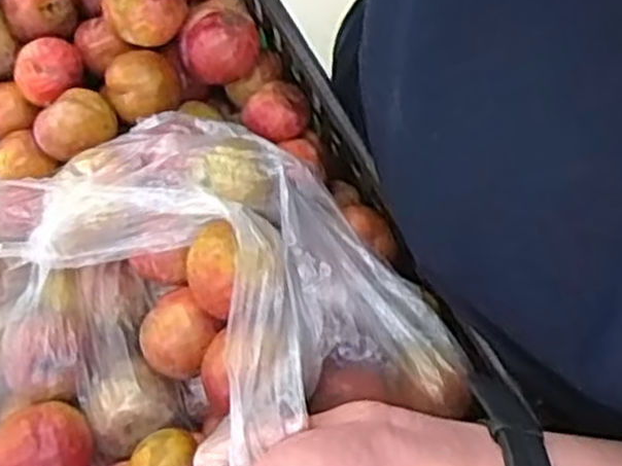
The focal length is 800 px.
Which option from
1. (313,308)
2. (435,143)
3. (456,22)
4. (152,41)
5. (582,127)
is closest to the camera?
(582,127)

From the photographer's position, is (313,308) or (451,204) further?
(313,308)

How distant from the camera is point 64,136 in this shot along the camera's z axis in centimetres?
45.7

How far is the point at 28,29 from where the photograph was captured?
0.48 meters

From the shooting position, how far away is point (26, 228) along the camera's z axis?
39.2cm

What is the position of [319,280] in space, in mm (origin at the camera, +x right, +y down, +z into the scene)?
(4, 22, 373)

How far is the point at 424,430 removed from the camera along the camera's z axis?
0.34 metres

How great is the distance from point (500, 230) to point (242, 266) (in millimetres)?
108

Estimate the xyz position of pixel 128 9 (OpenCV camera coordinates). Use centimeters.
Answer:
(-10.6, -12.9, 45.8)

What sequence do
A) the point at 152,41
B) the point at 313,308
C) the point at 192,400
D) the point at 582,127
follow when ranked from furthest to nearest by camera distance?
the point at 152,41
the point at 192,400
the point at 313,308
the point at 582,127

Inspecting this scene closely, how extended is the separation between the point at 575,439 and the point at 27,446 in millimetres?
248

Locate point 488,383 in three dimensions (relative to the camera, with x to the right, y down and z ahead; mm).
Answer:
(86, 73, 391)

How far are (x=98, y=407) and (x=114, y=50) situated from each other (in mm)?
222

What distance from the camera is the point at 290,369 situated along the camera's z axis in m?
0.35

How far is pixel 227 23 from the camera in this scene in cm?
46.1

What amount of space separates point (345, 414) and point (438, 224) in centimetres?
9.1

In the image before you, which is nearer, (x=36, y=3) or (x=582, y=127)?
(x=582, y=127)

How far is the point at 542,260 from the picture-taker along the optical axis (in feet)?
1.01

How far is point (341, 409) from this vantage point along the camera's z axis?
354mm

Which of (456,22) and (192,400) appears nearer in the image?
(456,22)

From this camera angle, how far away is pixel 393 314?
0.41 meters

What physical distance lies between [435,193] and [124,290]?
173mm

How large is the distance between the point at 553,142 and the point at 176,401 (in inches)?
9.24
